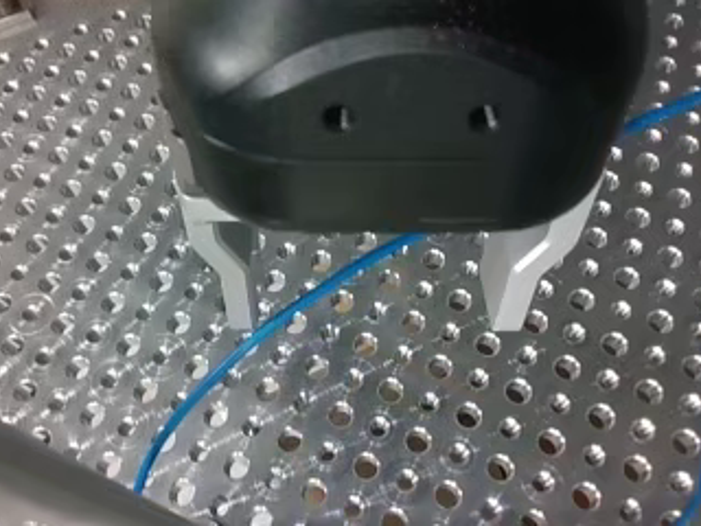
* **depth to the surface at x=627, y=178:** 28 centimetres.
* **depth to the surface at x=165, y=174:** 28 centimetres.
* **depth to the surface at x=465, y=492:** 22 centimetres.
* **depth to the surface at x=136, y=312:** 25 centimetres.
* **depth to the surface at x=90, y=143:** 29 centimetres.
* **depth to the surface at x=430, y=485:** 22 centimetres.
